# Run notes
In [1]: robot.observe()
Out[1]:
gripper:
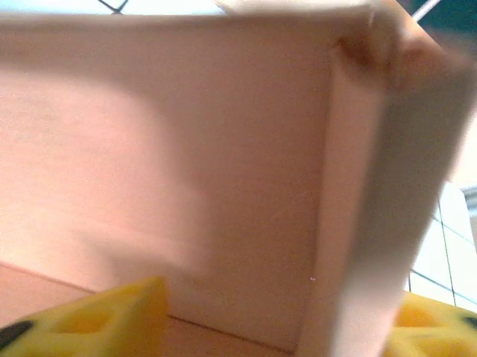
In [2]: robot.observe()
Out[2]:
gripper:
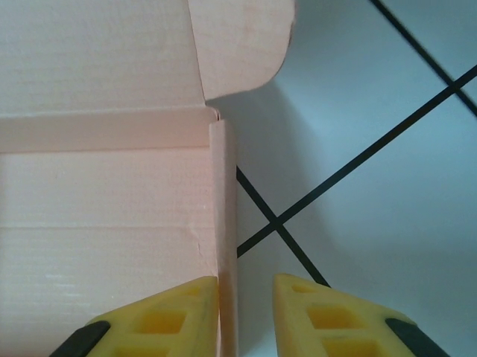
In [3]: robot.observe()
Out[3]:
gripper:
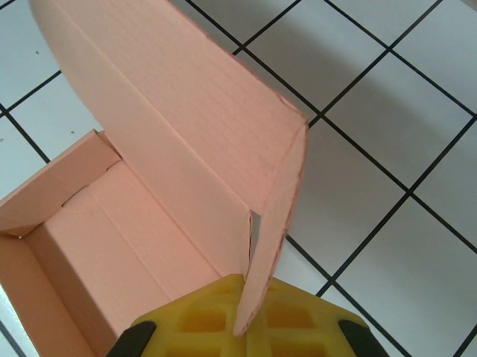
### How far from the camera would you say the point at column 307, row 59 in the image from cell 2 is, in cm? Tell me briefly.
Roughly 13.8 centimeters from the viewpoint.

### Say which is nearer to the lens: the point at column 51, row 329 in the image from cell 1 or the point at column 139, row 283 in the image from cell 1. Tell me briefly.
It's the point at column 51, row 329 in the image from cell 1.

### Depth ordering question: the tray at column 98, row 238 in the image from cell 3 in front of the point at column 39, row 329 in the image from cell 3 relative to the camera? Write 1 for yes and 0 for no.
0

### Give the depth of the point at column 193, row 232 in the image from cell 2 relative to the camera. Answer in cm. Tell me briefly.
It's about 13.7 centimeters away.

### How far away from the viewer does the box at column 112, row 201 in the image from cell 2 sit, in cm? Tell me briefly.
14.2 centimeters.

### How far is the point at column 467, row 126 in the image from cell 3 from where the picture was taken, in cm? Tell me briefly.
Somewhere near 26.1 centimeters.

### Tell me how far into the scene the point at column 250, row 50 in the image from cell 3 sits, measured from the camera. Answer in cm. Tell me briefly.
The depth is 28.0 centimeters.

